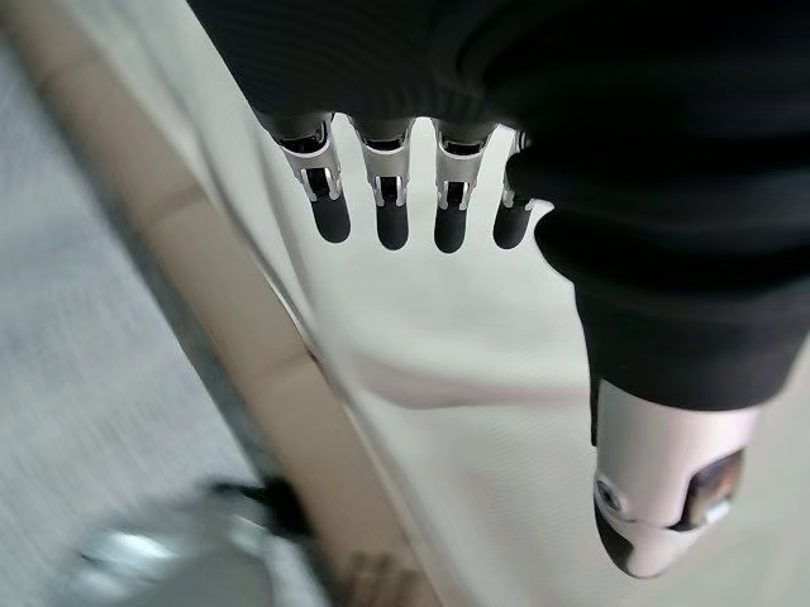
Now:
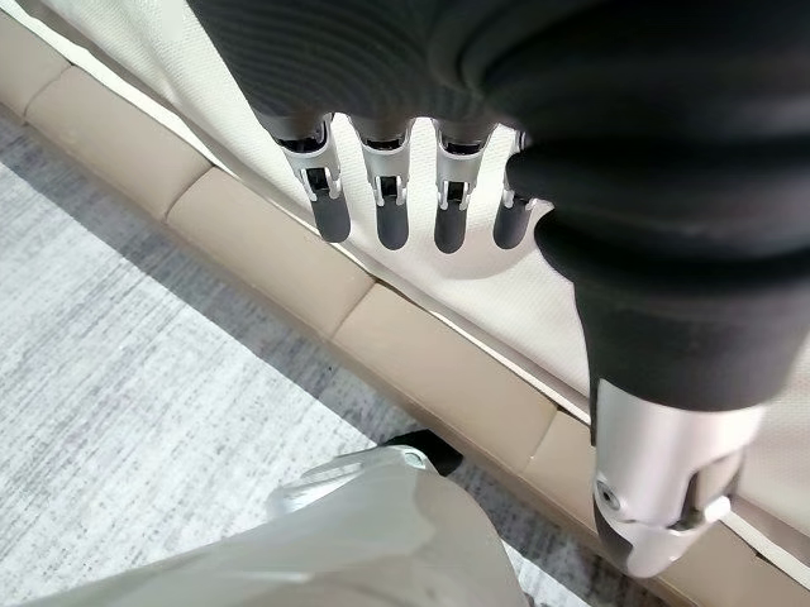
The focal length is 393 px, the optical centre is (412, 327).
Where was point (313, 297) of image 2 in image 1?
[234, 337]
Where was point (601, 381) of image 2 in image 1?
on the gripper
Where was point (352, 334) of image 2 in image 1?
[256, 386]
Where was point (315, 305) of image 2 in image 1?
[233, 345]
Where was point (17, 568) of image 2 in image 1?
out of view
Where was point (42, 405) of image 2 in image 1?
out of view
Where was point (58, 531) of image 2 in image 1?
out of view
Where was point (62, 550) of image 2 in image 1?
out of view
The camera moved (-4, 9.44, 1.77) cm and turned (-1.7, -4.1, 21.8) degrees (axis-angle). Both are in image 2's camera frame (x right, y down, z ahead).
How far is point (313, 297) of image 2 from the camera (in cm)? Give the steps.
Same point in image 1: (234, 337)
Lens distortion: small
Without the rotation = (234, 337) rotated by (1.7, 4.1, -21.8) degrees = (280, 384)
Disparity in y = 384 - 297 = 87 px
Pixels from centre = 384 - 327 = 57 px
Depth = (focal length × move down - pixels from centre × move ahead) / disparity = (393 × 9.44 - 57 × 1.77) / 87 = (3709.92 - 100.89) / 87 = 3609.03 / 87 = 41.5 cm
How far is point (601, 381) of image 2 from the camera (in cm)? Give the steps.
Same point in image 1: it moves with the camera, so can't triangulate
Depth ≈ 6.9 cm
